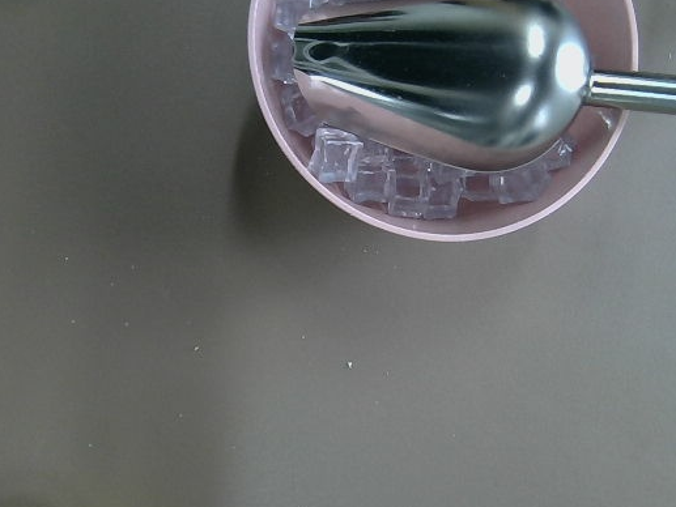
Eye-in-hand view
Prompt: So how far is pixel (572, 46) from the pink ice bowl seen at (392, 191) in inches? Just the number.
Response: 4.6

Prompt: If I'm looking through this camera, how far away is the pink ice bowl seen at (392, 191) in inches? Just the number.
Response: 13.5

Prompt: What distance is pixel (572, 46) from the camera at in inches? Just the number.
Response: 11.3

